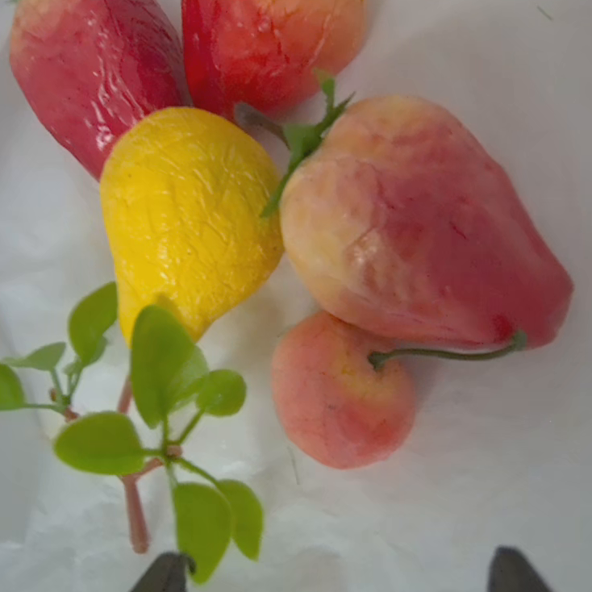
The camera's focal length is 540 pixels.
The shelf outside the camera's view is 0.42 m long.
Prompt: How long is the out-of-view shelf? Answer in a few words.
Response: 0.42 m

Prompt: Check whether the small peach at (339, 393) measures more than 2.1 centimeters from side to side.
Response: Yes

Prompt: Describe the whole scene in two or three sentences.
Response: Several fruits that look artificial, in red, pink, orange and yellow, lie on a pale, slightly wrinkled surface. A sprig with green leaves and a brown stem lies near them. Dark tips, probably the gripper's, show at the bottom edge.

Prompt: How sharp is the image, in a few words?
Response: Somewhat soft and slightly blurry.

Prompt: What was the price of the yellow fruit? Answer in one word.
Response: Unknown

